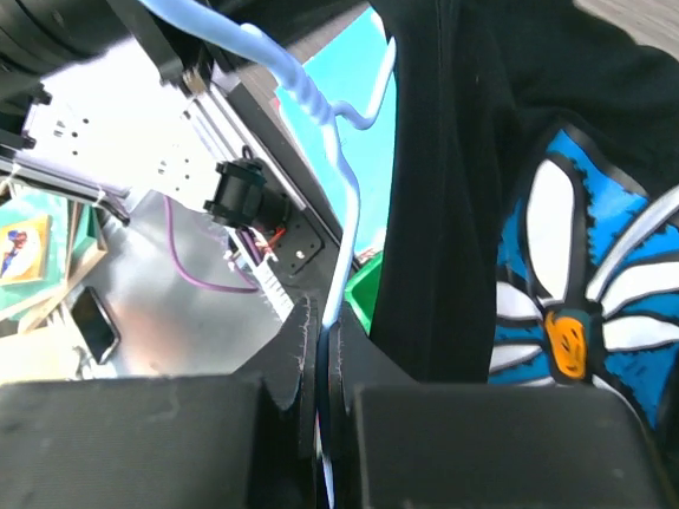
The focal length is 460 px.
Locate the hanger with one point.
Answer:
(229,33)

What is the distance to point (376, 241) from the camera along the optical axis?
0.578m

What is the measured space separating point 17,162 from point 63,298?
0.308 metres

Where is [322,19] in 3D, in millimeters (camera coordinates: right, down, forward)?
(-7, -97, 189)

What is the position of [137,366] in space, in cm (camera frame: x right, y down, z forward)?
(-34.7, 19.3, 78.6)

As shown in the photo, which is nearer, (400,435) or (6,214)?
(400,435)

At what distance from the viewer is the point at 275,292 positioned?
0.669 m

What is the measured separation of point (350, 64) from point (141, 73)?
0.356 meters

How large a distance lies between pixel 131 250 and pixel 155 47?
0.758 meters

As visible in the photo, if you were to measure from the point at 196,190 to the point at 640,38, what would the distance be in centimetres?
52.4

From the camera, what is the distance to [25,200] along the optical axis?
37.74 inches

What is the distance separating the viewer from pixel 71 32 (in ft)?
0.553

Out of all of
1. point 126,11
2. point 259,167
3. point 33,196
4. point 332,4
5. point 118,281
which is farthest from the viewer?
point 33,196

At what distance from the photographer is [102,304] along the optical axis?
860 millimetres

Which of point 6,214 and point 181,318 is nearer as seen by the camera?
point 181,318

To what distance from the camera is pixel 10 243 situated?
95.7 cm

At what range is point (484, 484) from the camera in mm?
30

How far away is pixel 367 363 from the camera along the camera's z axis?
3.49 inches
